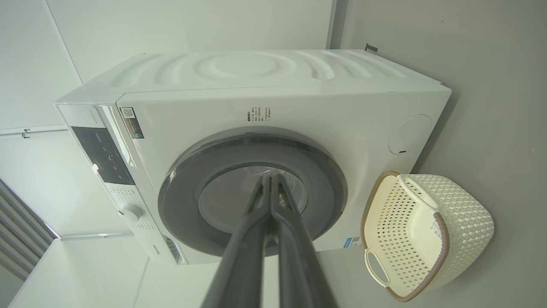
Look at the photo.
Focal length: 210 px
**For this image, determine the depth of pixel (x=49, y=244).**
128.3 centimeters

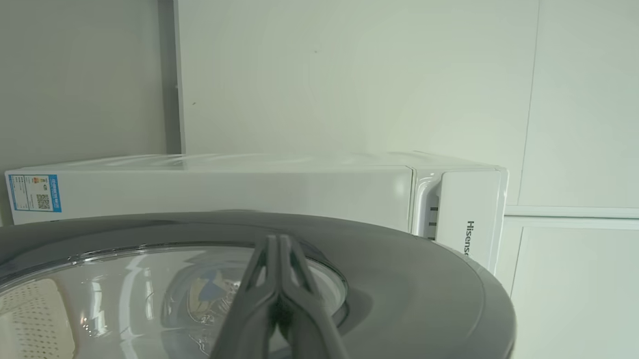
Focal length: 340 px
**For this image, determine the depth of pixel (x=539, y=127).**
99.6 centimeters

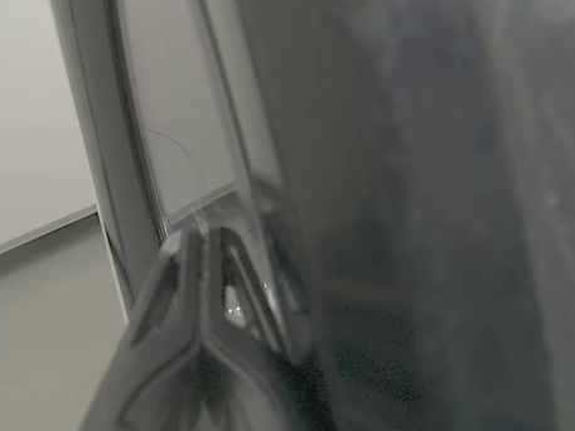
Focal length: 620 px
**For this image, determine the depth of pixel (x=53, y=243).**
134.6 centimeters

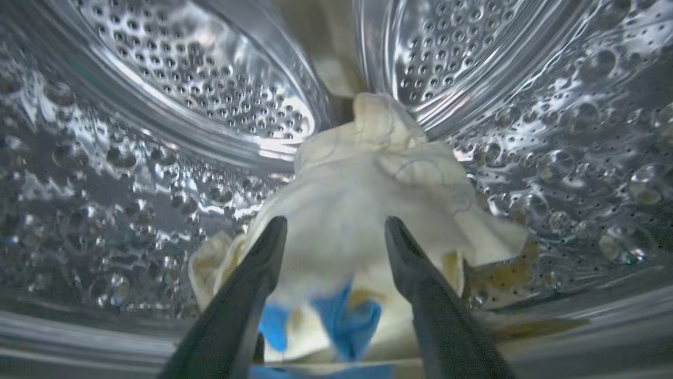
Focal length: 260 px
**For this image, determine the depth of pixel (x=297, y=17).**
21.7 centimeters

